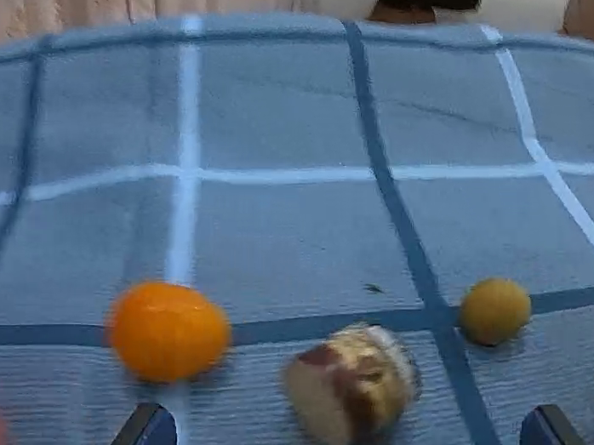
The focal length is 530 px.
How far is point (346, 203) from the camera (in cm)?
26.2
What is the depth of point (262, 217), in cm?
24.7
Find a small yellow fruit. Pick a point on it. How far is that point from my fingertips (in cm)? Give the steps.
Where the fingertips would meet: pixel (343, 407), depth ~ 13.1 cm
Small yellow fruit: pixel (498, 308), depth ~ 19.3 cm
Ahead = object depth - fingertip depth = 19.3 - 13.1 = 6.2 cm
Right of the fingertips ~ 5.9 cm
Down from the fingertips ~ -2.1 cm
Straight-line distance = sqrt(ahead**2 + right**2 + down**2) = sqrt(6.2**2 + 5.9**2 + (-2.1)**2) = 8.8 cm
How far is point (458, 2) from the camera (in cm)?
178.6
